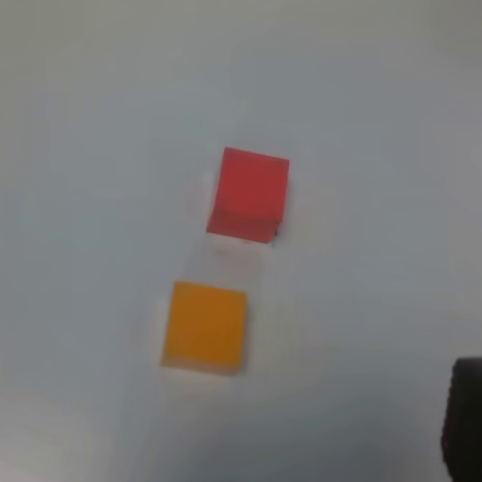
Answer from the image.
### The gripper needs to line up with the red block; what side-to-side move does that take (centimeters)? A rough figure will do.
right 4

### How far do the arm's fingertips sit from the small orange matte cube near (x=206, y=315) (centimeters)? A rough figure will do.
21

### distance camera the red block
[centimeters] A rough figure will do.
36

